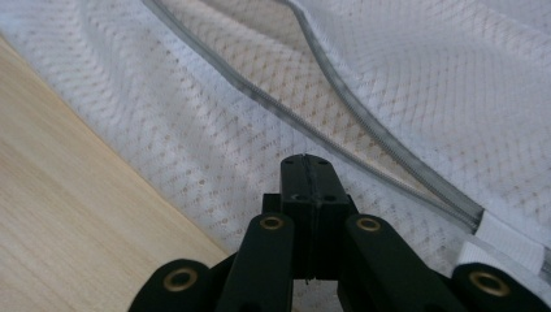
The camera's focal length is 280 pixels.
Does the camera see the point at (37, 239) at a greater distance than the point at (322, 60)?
No
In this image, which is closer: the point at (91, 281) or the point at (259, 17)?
point at (91, 281)
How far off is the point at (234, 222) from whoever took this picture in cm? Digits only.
11.3
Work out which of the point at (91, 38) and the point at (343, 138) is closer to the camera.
point at (343, 138)
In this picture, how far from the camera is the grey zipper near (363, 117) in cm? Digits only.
13.1
